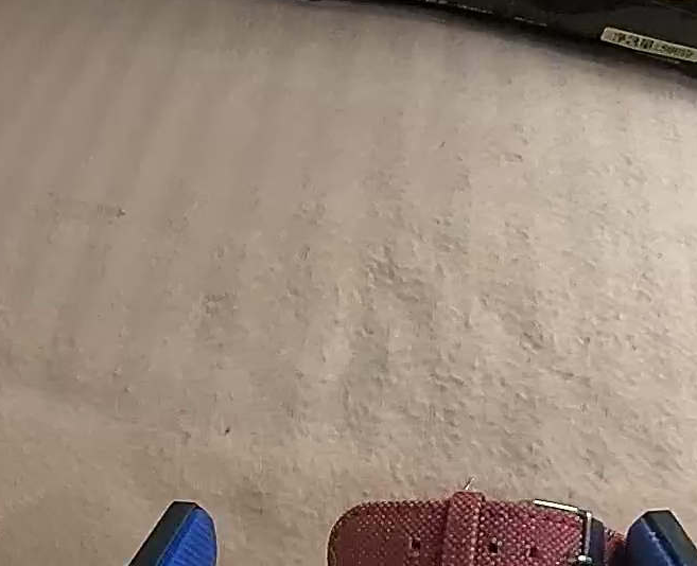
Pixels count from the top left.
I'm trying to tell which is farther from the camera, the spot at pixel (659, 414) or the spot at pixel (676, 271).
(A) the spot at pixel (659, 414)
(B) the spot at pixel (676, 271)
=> (B) the spot at pixel (676, 271)
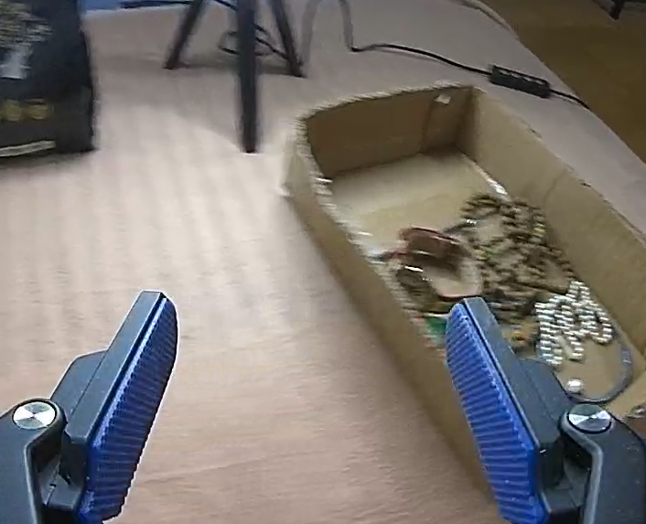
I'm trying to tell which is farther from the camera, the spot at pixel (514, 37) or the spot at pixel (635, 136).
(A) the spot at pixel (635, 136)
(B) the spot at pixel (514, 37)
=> (A) the spot at pixel (635, 136)
